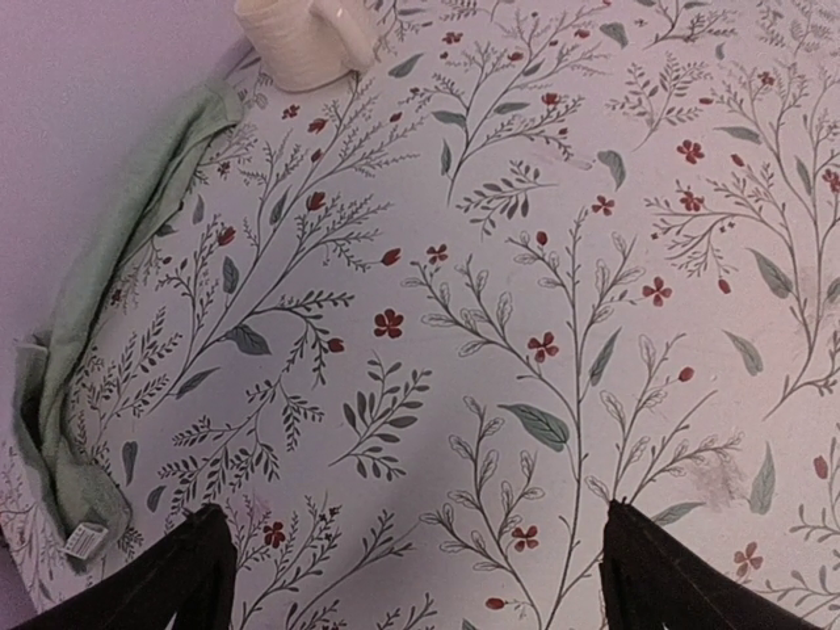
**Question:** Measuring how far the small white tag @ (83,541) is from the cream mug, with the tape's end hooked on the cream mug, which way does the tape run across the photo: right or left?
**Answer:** left

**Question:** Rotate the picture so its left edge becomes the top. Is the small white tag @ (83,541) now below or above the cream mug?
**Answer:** above

